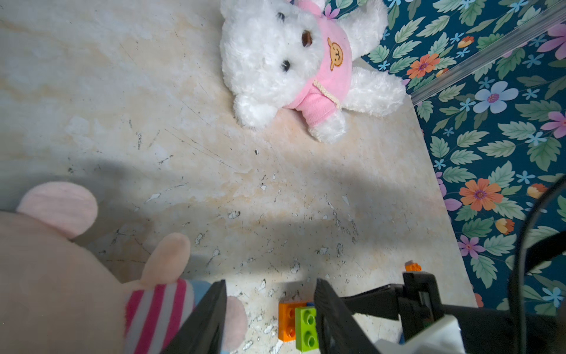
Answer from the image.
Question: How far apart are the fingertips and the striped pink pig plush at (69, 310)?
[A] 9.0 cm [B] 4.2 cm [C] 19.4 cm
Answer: [A]

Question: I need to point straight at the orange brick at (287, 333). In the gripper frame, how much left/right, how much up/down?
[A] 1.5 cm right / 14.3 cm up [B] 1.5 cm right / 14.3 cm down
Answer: [B]

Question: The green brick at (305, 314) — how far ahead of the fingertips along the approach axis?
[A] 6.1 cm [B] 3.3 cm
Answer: [A]

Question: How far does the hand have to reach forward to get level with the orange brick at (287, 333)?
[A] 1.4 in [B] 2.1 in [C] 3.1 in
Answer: [B]

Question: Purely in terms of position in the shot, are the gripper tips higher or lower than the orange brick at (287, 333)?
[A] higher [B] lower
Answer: [A]

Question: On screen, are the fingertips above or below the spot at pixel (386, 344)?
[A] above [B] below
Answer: [A]

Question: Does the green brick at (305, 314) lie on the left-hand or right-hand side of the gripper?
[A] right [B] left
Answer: [A]

